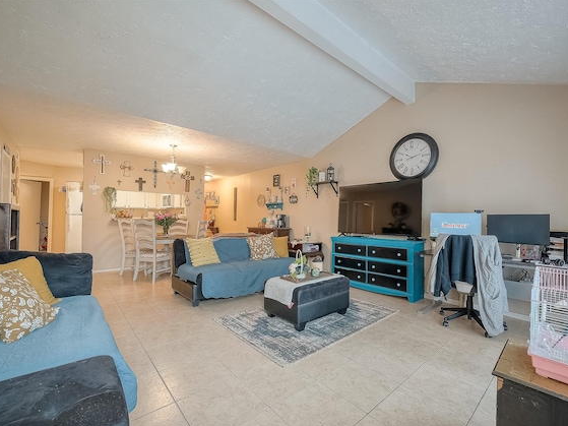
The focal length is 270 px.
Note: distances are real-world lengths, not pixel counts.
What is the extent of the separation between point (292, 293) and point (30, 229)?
7.76 meters

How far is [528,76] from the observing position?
271 cm

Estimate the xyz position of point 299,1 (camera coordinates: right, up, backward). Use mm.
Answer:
(132, 1739, -2227)

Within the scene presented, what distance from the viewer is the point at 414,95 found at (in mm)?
3884

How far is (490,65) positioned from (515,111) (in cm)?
78

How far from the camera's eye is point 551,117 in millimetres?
2847

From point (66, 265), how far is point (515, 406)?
294 centimetres

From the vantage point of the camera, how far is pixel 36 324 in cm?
160

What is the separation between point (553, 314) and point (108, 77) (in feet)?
13.2

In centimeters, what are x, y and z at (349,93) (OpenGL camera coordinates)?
(97, 176, -394)

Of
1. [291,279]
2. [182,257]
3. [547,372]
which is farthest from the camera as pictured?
[182,257]

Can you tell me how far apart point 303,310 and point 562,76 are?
3.40m

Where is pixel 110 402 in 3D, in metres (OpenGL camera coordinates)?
(-0.63, -0.69, -1.01)

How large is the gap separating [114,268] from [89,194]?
5.08 feet

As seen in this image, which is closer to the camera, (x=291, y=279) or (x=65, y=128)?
(x=291, y=279)

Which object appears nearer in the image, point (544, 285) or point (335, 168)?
point (544, 285)

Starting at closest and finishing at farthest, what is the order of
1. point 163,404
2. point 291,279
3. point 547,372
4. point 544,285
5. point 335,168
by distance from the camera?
point 547,372
point 544,285
point 163,404
point 291,279
point 335,168

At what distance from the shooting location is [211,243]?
156 inches

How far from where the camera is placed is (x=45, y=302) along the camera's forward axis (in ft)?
6.10

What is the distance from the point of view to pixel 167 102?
351 cm

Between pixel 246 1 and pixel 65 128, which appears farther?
pixel 65 128

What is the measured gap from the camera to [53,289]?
87.3 inches

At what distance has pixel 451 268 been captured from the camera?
275cm
